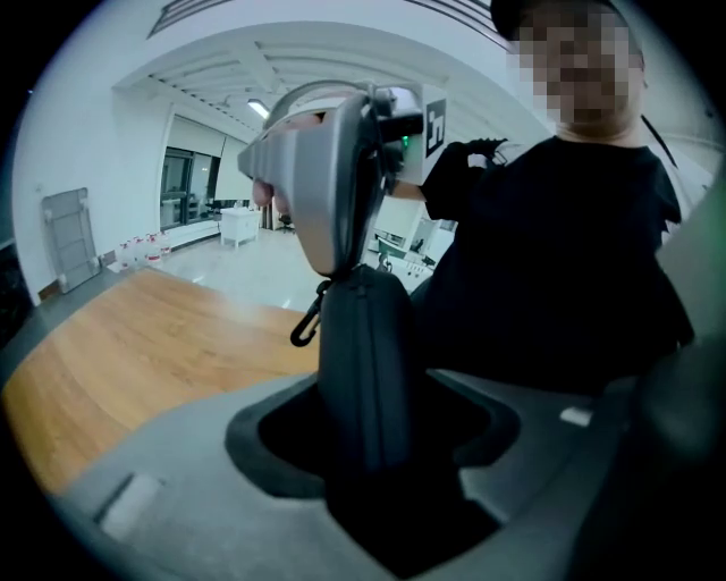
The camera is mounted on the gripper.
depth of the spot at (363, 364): 7.3 centimeters.
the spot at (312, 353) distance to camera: 44.8 centimeters.
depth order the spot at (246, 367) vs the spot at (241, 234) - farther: The spot at (241, 234).
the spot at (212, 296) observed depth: 47.8 centimeters.
